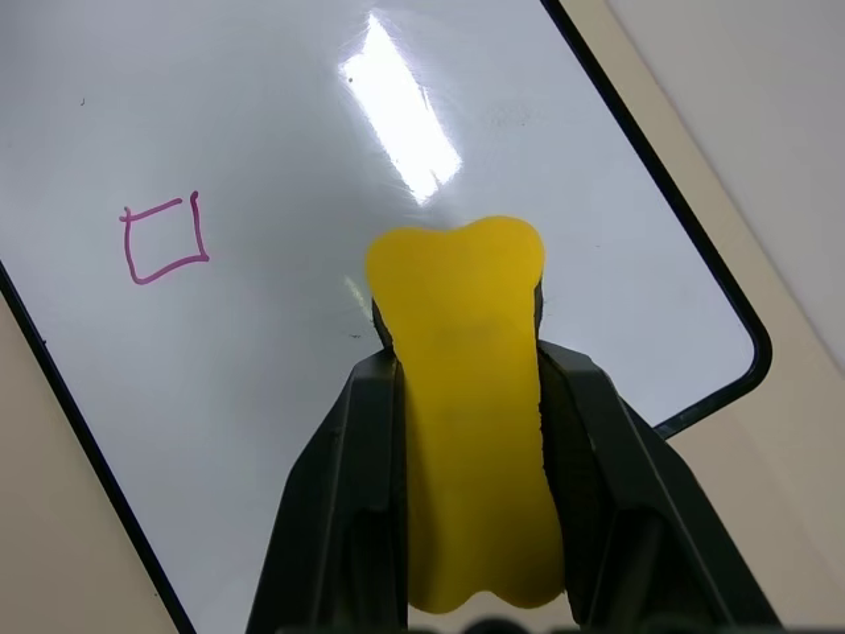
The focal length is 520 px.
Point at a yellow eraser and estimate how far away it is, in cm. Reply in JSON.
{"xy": [453, 291], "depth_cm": 8.7}
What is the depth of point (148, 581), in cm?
16.4
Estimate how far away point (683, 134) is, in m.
0.160
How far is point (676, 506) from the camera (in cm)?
6.0
